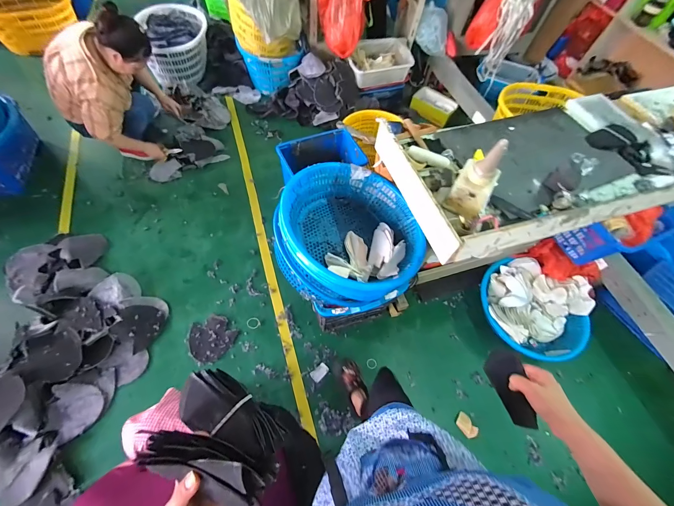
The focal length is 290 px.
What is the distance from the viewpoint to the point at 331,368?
1296mm

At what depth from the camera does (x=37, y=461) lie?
1.04 metres

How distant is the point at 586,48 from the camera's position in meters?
1.87

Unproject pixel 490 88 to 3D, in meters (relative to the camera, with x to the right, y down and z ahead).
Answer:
(1.086, -1.156, 2.047)

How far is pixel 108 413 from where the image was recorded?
1.17m

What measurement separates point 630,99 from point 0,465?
8.947 feet

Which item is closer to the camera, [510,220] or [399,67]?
[510,220]

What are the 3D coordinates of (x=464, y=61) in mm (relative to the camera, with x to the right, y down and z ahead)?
(916, -1370, 2077)

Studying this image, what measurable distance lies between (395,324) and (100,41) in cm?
176.6

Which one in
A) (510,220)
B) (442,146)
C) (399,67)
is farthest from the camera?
(399,67)

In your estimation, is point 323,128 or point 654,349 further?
point 323,128

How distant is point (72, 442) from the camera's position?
1.10 metres

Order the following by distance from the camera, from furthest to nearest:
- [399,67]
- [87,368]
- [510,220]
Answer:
[399,67] > [87,368] > [510,220]

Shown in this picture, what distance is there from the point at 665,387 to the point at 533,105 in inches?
55.68

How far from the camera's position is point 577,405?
1276 millimetres

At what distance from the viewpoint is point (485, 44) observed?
188.0cm

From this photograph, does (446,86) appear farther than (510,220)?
Yes

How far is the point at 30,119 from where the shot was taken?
5.726 ft

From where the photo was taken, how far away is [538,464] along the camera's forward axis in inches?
44.52

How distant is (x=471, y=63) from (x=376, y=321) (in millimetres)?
1967

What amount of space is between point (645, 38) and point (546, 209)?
5.344 feet

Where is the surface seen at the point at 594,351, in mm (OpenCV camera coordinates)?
(1131, 434, 1274)

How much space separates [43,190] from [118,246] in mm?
617
